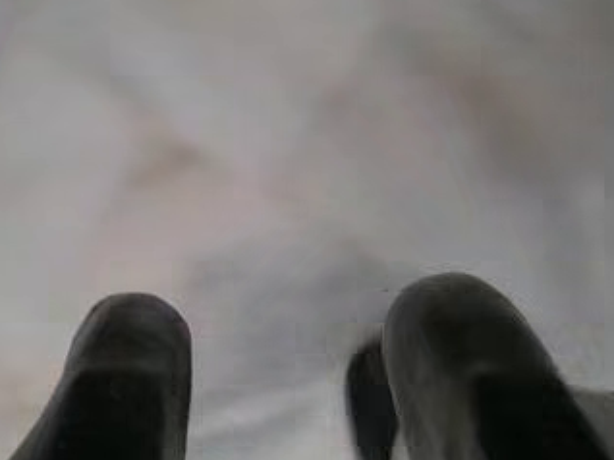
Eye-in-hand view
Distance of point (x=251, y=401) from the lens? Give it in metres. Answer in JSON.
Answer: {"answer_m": 0.646}
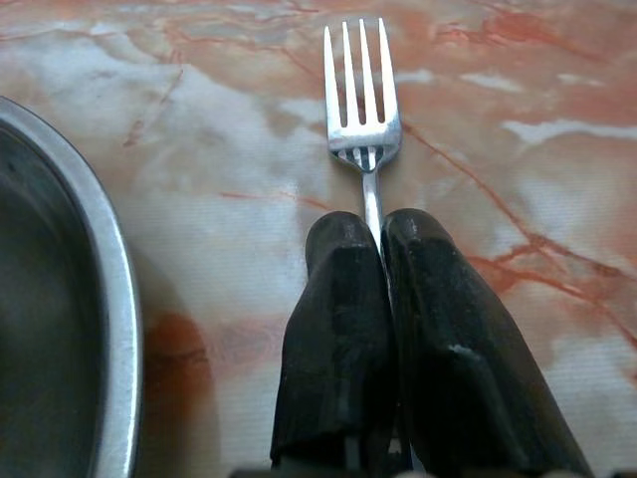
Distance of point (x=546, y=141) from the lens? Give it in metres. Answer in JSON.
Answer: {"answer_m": 0.137}
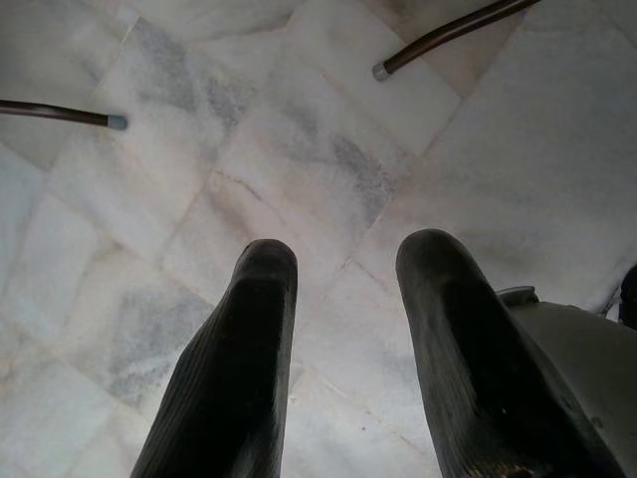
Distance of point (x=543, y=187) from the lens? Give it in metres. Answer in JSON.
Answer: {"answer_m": 0.602}
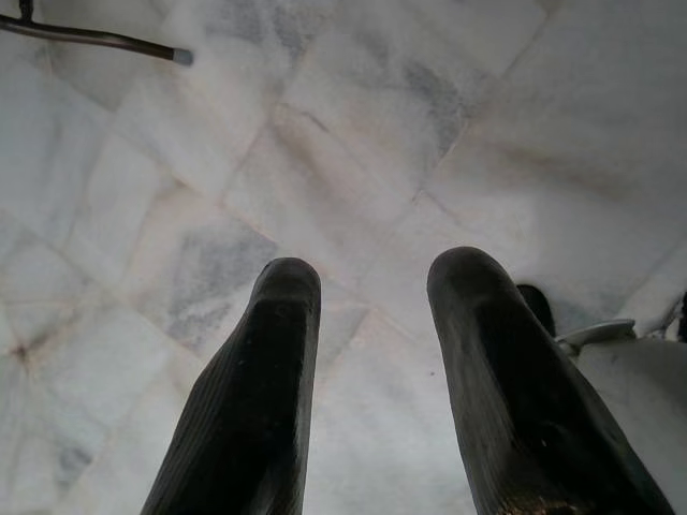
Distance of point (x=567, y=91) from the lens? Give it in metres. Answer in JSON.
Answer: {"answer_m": 0.610}
